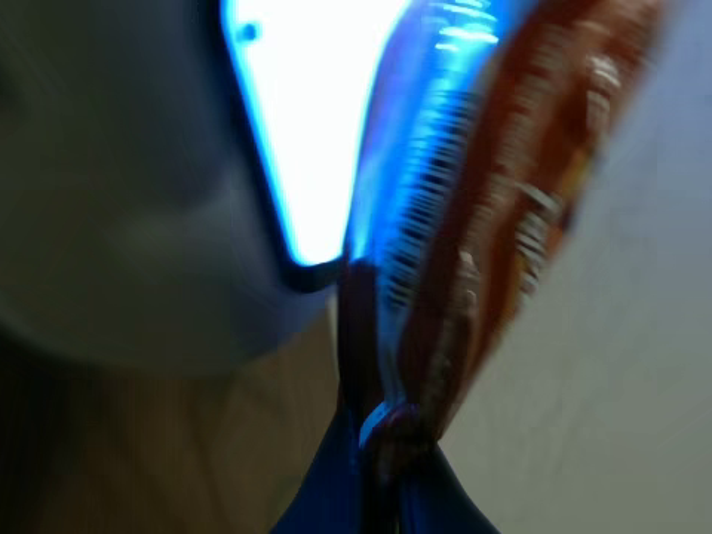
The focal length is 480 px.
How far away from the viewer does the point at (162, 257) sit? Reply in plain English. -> Maybe 81 mm.
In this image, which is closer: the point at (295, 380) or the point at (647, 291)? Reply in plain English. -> the point at (647, 291)
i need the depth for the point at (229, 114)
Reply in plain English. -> It's 66 mm away.
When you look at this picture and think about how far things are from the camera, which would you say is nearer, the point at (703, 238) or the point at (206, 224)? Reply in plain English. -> The point at (206, 224).
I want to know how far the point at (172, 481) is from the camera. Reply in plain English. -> About 183 mm.
